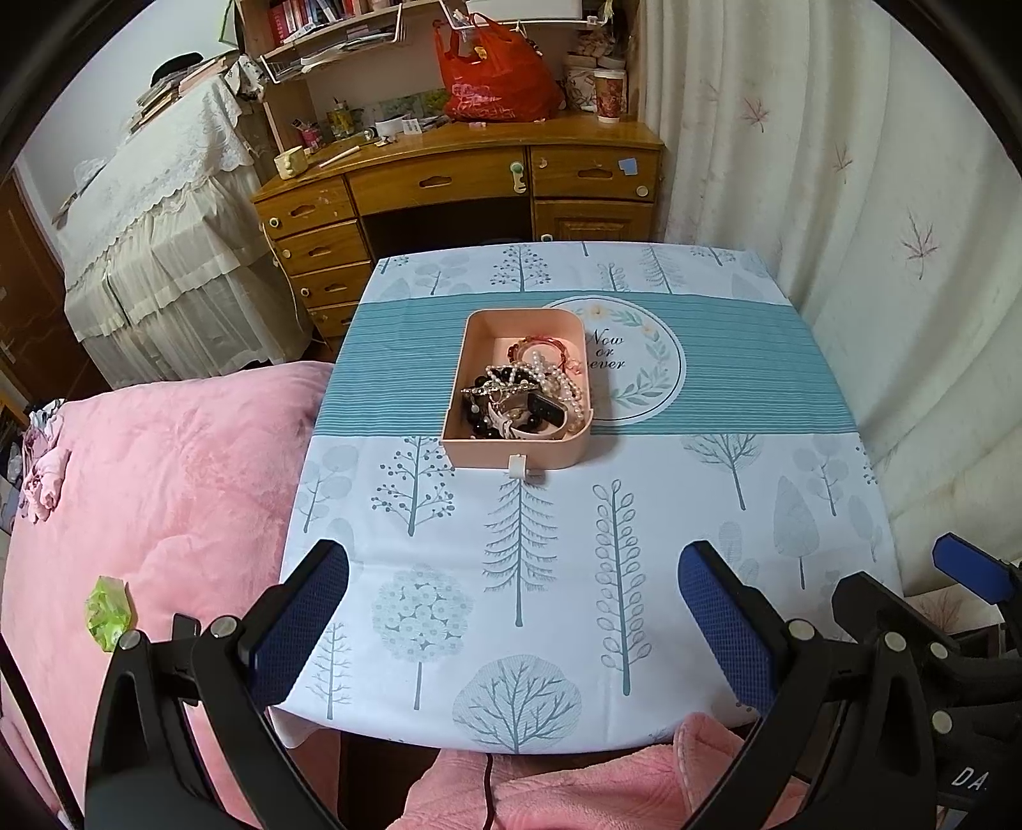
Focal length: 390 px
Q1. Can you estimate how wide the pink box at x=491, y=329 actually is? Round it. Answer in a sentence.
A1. The estimated width of the pink box at x=491, y=329 is 0.14 metres.

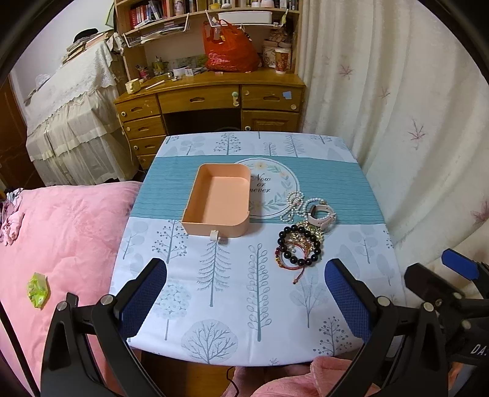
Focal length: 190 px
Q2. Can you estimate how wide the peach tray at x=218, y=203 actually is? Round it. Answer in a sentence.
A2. The estimated width of the peach tray at x=218, y=203 is 0.14 metres.

